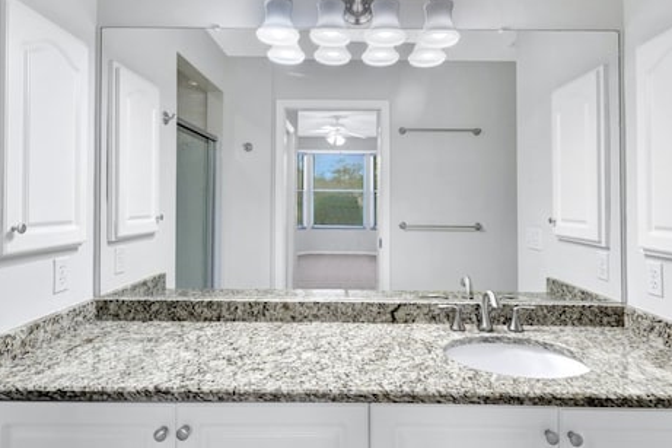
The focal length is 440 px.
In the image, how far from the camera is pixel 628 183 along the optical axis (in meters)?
1.60

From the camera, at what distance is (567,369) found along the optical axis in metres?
1.39

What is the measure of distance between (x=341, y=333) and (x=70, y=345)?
887mm

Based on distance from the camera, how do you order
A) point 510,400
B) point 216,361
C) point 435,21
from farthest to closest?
1. point 435,21
2. point 216,361
3. point 510,400

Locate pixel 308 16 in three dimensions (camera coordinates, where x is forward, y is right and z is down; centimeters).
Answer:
(170, -11, -82)

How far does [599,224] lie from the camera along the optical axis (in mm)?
1621

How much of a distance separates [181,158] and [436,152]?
40.7 inches

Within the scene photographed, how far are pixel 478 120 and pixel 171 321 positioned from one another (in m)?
1.45

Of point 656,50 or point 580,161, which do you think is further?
point 580,161

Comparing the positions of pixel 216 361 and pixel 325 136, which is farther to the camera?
pixel 325 136

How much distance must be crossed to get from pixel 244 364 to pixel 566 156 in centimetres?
140

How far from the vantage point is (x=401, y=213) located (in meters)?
1.75

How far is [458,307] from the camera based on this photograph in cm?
163

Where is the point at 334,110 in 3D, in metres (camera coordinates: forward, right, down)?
(1.72, -0.01, -0.46)

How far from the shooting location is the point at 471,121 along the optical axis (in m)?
1.73

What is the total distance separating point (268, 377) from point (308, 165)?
862mm

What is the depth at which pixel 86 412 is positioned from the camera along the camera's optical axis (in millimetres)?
1118

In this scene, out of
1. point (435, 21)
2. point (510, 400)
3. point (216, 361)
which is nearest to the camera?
point (510, 400)

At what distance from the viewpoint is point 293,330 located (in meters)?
1.60

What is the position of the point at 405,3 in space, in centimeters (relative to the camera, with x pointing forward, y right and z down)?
(169, 28, -87)

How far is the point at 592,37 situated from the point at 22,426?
2.21 metres

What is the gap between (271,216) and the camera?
1779mm
